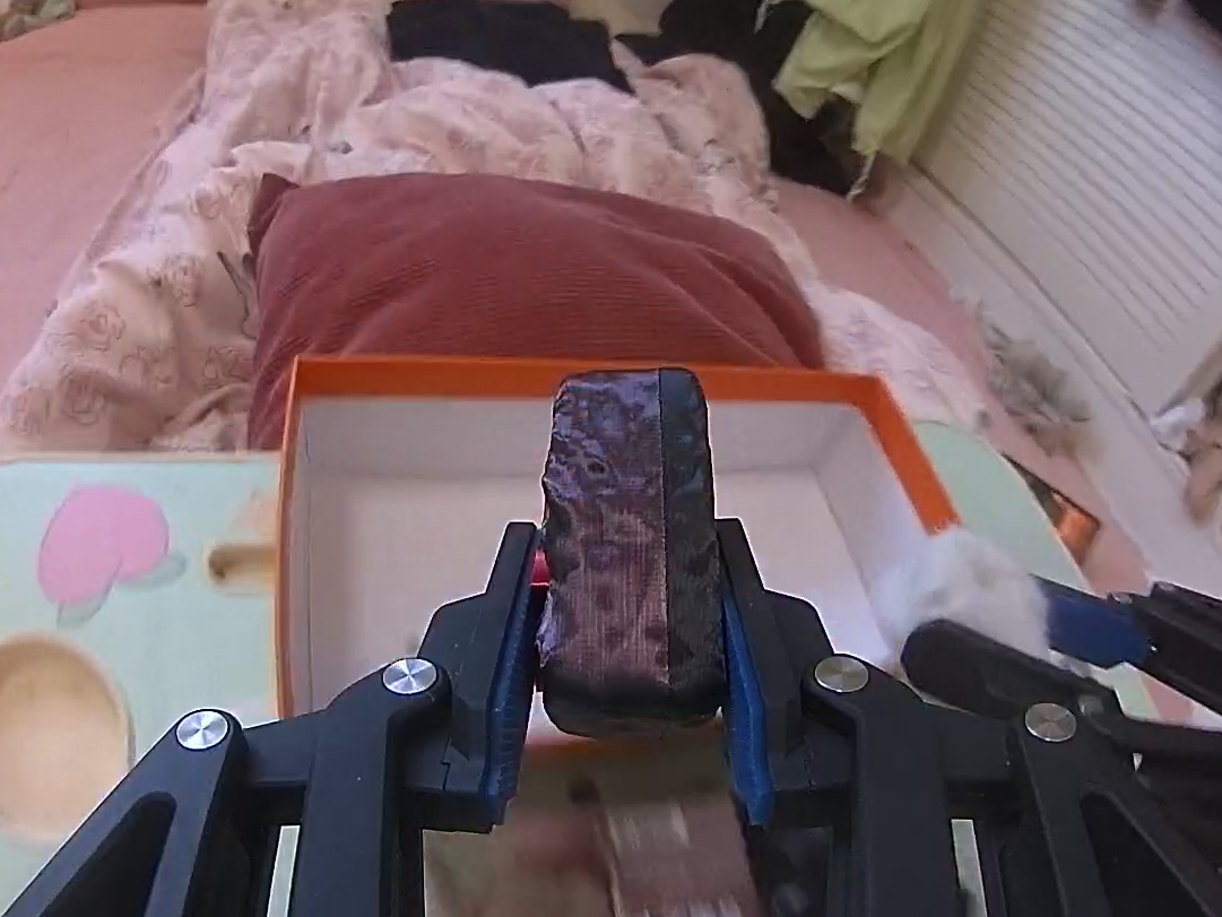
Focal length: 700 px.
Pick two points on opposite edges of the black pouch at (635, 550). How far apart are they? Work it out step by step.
Real size: about 2.4 cm
Edges: (546, 555), (717, 547)
Apparent size = sqrt((717 - 546)^2 + (555 - 547)^2) = 171 px
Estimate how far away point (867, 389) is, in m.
0.296
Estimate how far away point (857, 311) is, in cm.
52.9
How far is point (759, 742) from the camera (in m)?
0.069
